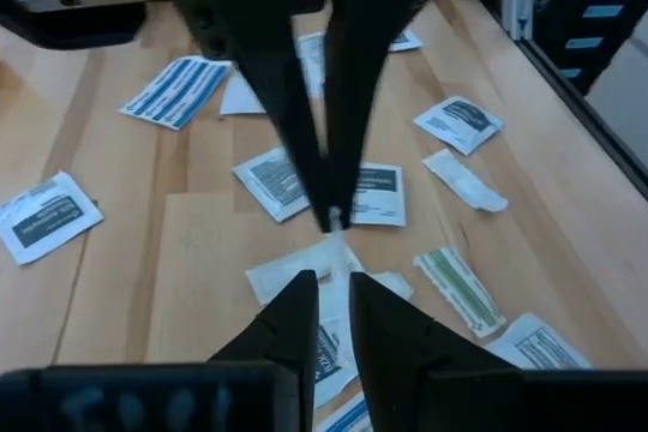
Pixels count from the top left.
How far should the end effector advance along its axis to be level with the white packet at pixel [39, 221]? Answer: 4.9 in
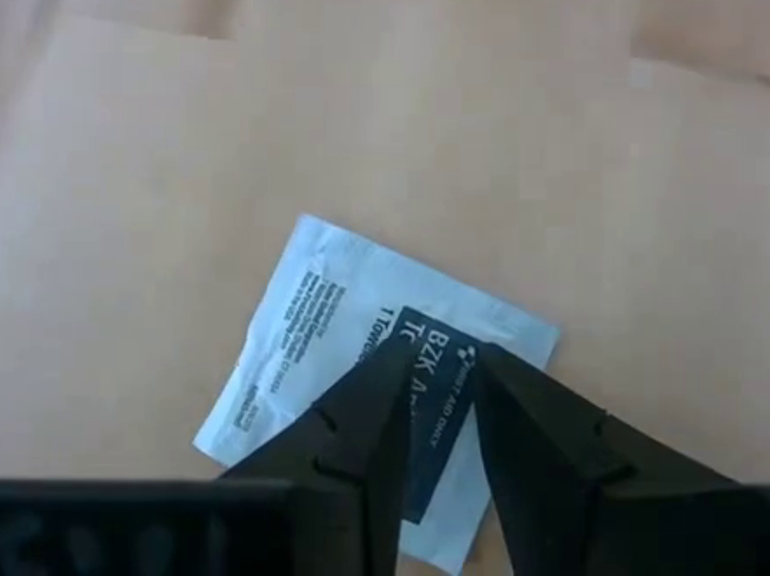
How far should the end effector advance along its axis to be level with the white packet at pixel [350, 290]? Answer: 0.5 in
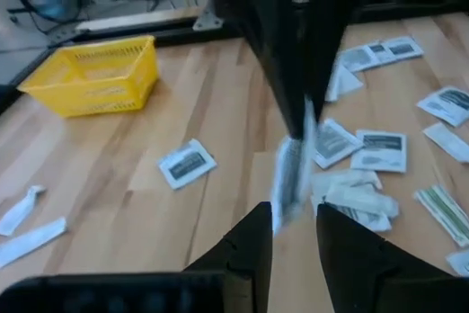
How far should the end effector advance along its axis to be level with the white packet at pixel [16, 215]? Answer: 6.4 in
